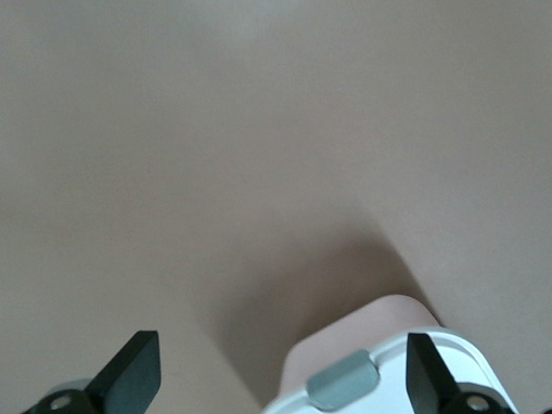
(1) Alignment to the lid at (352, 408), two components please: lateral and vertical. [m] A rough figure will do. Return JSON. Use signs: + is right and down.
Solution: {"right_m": 0.05, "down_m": 0.15}
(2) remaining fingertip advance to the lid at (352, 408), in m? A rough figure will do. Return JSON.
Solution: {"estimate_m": 0.20}
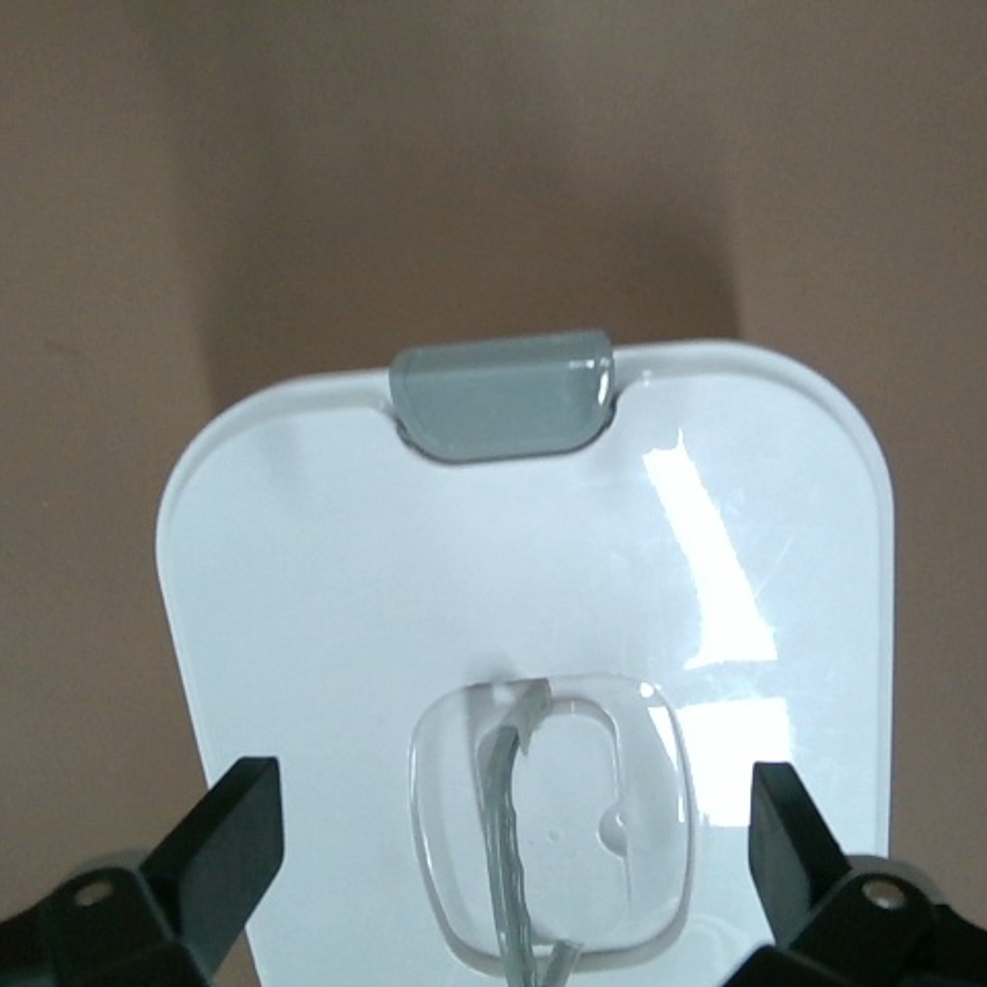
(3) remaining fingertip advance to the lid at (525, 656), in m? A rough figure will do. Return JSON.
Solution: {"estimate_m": 0.10}
